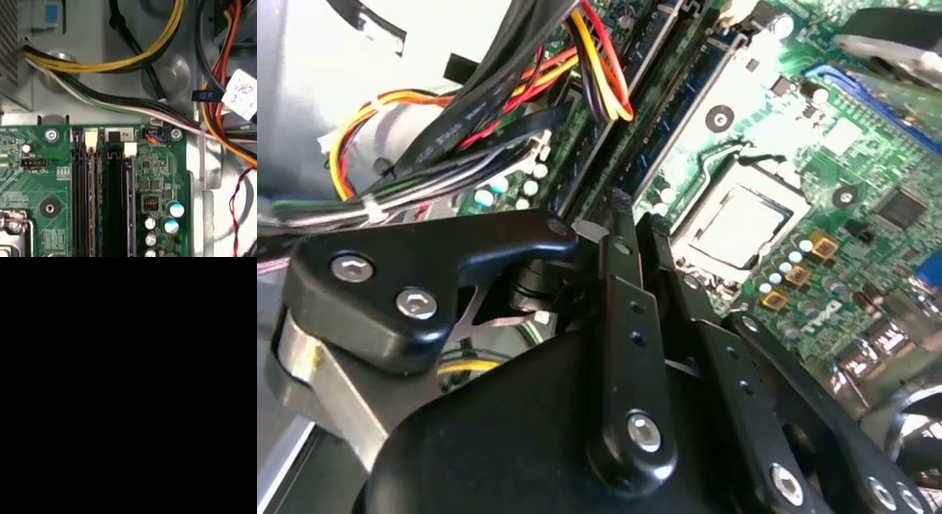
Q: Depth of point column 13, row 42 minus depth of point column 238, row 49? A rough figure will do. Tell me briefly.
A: About -6 cm.
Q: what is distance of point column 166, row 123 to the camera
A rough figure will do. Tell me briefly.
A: About 20 cm from the camera.
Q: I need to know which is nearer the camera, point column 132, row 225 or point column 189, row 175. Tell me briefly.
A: I'd say point column 132, row 225.
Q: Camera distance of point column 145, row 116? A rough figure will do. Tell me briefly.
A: Close to 20 cm.
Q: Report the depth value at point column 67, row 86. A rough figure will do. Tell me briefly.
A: It's 19 cm away.
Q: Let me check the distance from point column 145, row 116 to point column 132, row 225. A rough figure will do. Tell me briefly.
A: I get 6 cm.
